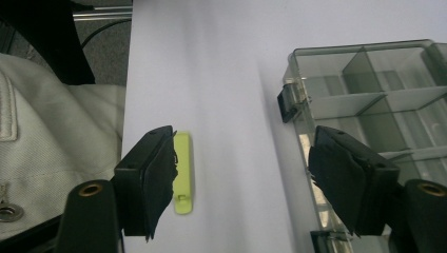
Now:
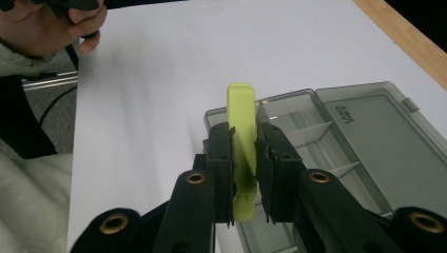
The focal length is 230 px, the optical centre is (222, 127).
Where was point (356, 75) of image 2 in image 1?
out of view
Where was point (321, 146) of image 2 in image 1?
[420, 116]
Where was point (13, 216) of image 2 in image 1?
[64, 136]
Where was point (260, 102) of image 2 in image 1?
[362, 48]
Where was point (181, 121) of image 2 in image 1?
[251, 61]
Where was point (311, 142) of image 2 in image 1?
[408, 110]
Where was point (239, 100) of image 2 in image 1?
moved
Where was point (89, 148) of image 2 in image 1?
[145, 75]
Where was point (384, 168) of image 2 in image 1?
out of view
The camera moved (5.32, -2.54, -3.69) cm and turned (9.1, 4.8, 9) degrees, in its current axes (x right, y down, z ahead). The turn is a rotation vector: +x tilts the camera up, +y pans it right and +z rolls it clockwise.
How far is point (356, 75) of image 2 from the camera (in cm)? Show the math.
Same point in image 1: out of view, so can't triangulate
Depth: about 33.9 cm
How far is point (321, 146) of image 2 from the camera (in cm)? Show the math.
Same point in image 1: (420, 116)
Lens distortion: small
With the camera's turn undone = (420, 116) rotated by (-9.1, -4.8, -9) degrees = (387, 125)
Shift in x = 387 - 321 = 66 px
Pixels from centre = 387 - 222 = 165 px
Depth = (focal length * move right - pixels from centre * move ahead) / shift = (230 * 5.32 - 165 * (-3.69)) / 66 = (1223.6 - (-608.85)) / 66 = 1832.45 / 66 = 27.8 cm
